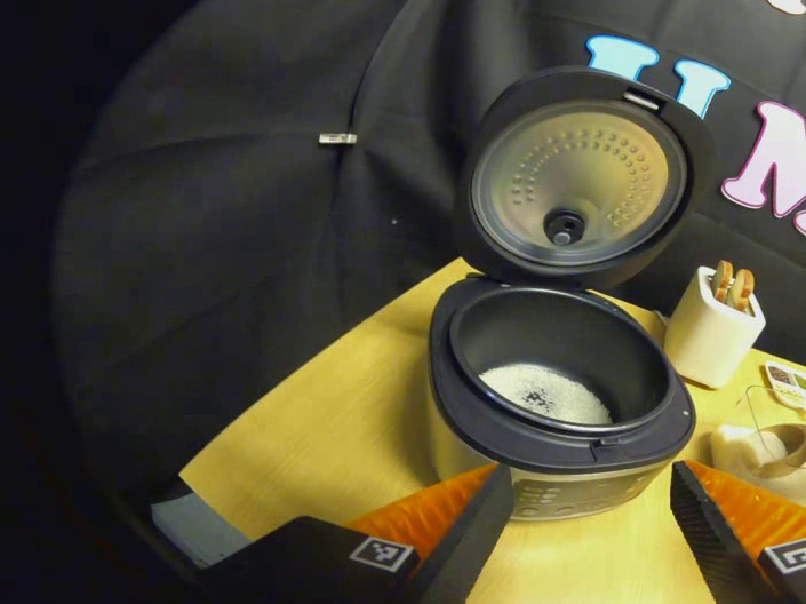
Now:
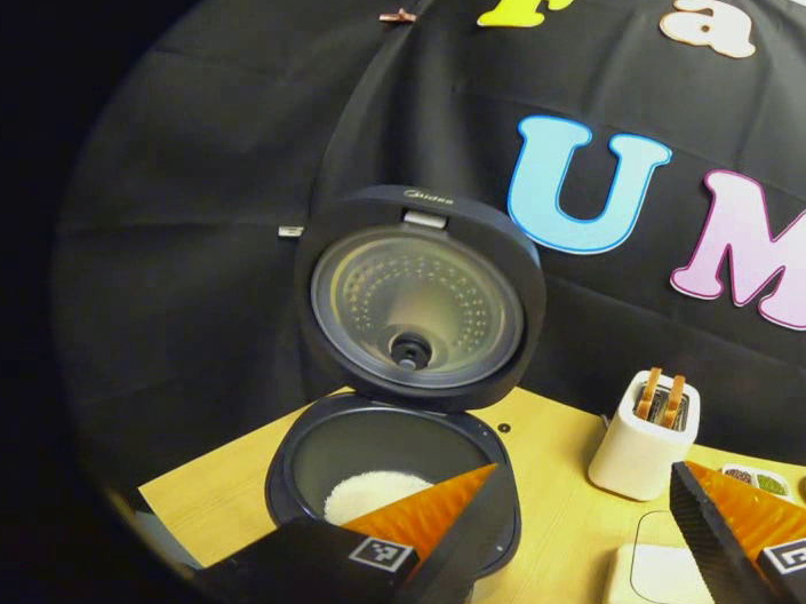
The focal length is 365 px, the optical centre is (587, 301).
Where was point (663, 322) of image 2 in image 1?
[711, 225]
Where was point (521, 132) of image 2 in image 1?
[590, 48]
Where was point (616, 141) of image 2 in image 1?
[681, 65]
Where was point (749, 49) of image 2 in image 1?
[801, 9]
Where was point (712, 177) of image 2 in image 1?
[764, 106]
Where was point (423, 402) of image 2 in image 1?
[559, 281]
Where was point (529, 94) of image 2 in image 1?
[598, 17]
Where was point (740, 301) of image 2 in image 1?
[779, 213]
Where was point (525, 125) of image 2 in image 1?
[594, 42]
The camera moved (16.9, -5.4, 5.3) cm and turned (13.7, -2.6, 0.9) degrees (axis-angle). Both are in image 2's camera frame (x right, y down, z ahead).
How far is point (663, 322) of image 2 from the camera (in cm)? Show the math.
In image 1: (711, 225)
Lens distortion: too large to triangulate
Depth ≈ 75.7 cm
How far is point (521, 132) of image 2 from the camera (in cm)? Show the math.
In image 1: (590, 48)
Lens distortion: too large to triangulate
Depth ≈ 71.0 cm
